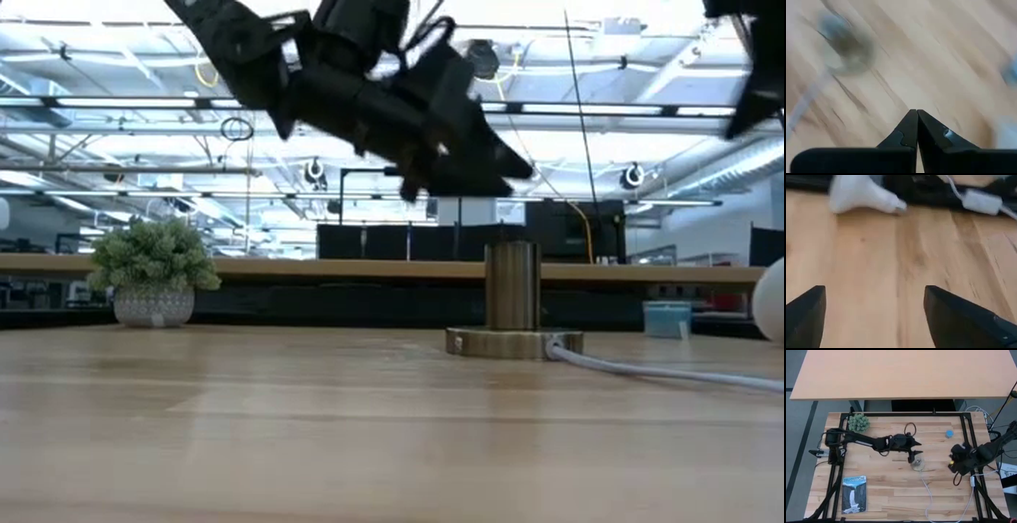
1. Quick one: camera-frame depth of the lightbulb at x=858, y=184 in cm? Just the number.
35.9
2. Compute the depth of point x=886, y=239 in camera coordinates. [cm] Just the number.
36.6
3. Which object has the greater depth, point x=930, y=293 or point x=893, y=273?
point x=893, y=273
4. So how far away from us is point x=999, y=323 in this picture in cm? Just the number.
7.7
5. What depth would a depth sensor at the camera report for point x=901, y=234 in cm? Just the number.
38.3
